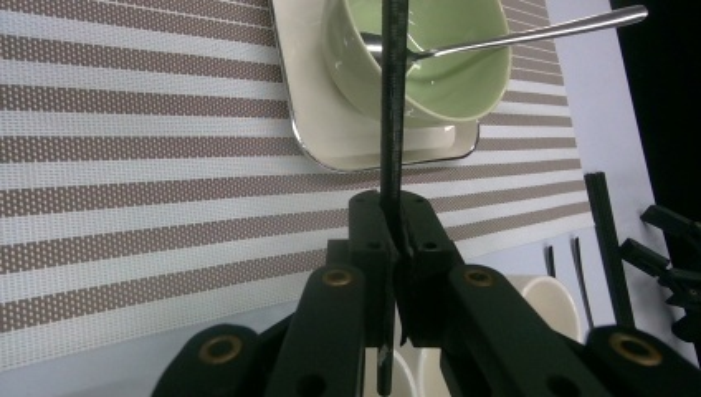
The range from the camera to the chopstick at (392, 116) is 8.8 centimetres.
From the lens, the point at (113, 186) is about 16.5 centimetres away.
Measured from the camera, the point at (267, 110) is 20.8 centimetres away.
The point at (215, 148) appears at a camera distance of 19.0 centimetres.
The camera is separated from the point at (599, 68) by 42.8 centimetres.
The point at (113, 186) and the chopstick at (392, 116) are 14.3 centimetres apart.
In terms of distance to the camera, between the point at (493, 119) and the point at (556, 371) the larger belongs to the point at (493, 119).
